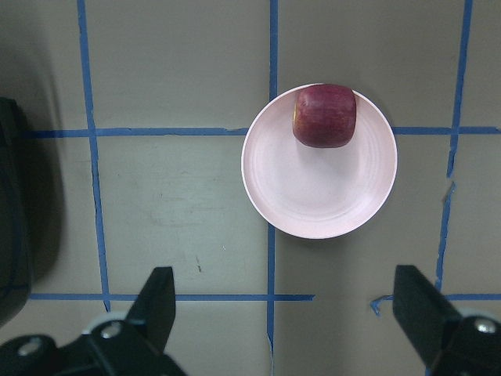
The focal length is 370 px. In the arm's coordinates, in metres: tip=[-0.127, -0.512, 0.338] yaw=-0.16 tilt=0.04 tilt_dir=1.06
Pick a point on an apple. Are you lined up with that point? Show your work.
Apple: pixel (324, 121)
Where the gripper would land: (268, 173)
Gap right in the picture ~ 0.060 m
Gap up in the picture ~ 0.066 m
Picture right, in the arm's axes = (cos(yaw), sin(yaw)) = (cos(-0.16), sin(-0.16)) = (0.987, -0.159)
Picture up, in the arm's axes = (-sin(yaw), cos(yaw)) = (0.159, 0.987)
Move = gap right * picture right + gap up * picture up = 0.060 * (0.987, -0.159) + 0.066 * (0.159, 0.987) = (0.070, 0.056) m
New position = tip + move = (-0.127, -0.512) + (0.070, 0.056) = (-0.057, -0.456) m
Distance to move = sqrt(0.070**2 + 0.056**2) = 0.090 m
Lined up (within 0.02 m)? 0.090 >= 0.02, so no
